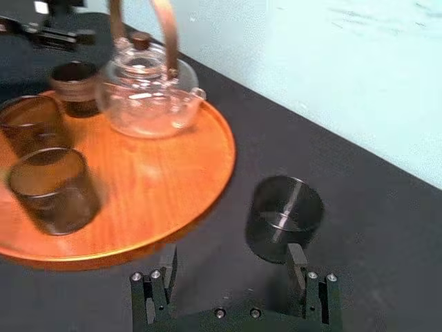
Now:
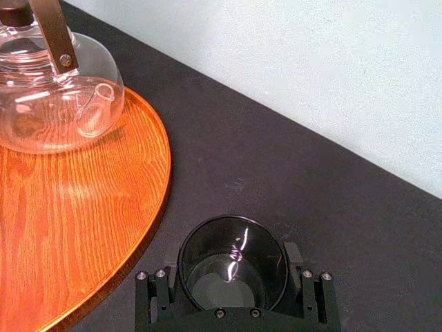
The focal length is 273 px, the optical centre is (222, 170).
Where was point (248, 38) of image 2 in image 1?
[293, 64]
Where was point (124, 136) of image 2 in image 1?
[197, 131]
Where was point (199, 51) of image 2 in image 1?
[252, 73]
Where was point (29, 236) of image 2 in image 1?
[139, 188]
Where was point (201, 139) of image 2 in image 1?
[253, 137]
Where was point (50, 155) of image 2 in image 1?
[146, 139]
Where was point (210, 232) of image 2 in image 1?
[268, 186]
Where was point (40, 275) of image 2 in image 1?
[149, 211]
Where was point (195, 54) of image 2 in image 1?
[248, 75]
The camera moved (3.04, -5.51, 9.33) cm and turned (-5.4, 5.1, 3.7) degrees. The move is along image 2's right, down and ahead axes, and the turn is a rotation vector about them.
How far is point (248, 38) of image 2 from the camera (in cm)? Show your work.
In image 1: (293, 64)
Lens distortion: small
With the camera's turn undone = (293, 64) rotated by (5.4, -5.1, -3.7) degrees = (262, 32)
Disparity in x = 262 - 248 = 14 px
Pixels from centre = 262 - 222 = 40 px
Depth = (focal length × move right - pixels from centre × move ahead) / disparity = (273 × 3.04 - 40 × 9.33) / 14 = (829.92 - 373.2) / 14 = 456.72 / 14 = 32.6 cm
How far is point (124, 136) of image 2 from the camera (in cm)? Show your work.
In image 1: (197, 131)
Lens distortion: small
With the camera's turn undone = (197, 131) rotated by (5.4, -5.1, -3.7) degrees = (168, 106)
Disparity in x = 168 - 124 = 44 px
Pixels from centre = 168 - 222 = -54 px
Depth = (focal length × move right - pixels from centre × move ahead) / disparity = (273 × 3.04 - (-54) × 9.33) / 44 = (829.92 - (-503.82)) / 44 = 1333.74 / 44 = 30.3 cm
